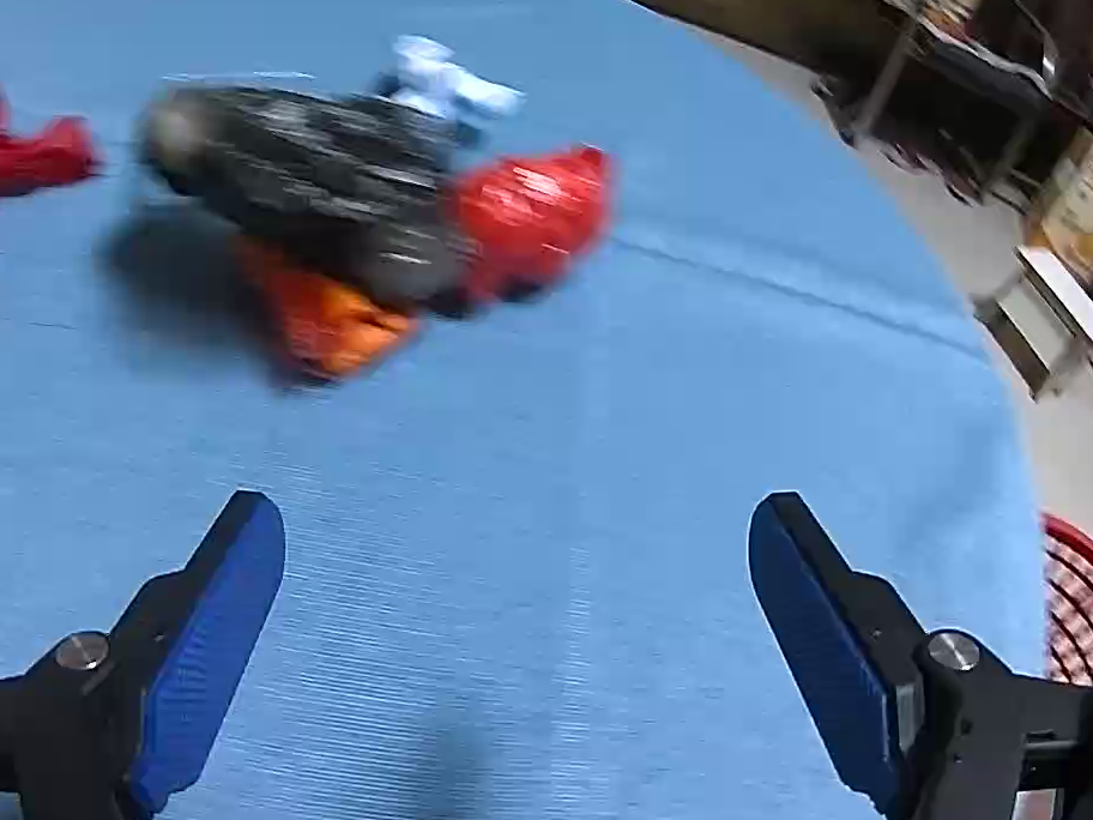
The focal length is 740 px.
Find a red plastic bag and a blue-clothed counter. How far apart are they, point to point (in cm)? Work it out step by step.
Red plastic bag: at (532, 213), depth ≈ 26.5 cm
Blue-clothed counter: at (573, 423), depth ≈ 25.5 cm
Difference across the image ≈ 7.5 cm
Depth difference = 26.5 − 25.5 = 1.0 cm
Total distance = √(difference across the image² + depth difference²) = √(7.5² + 1.0²) = 7.6 cm
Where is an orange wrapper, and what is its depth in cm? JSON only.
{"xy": [333, 327], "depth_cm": 22.8}
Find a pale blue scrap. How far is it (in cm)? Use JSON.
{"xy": [448, 80], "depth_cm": 34.3}
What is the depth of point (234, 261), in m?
0.271
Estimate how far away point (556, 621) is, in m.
0.200
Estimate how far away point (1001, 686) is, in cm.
6.2
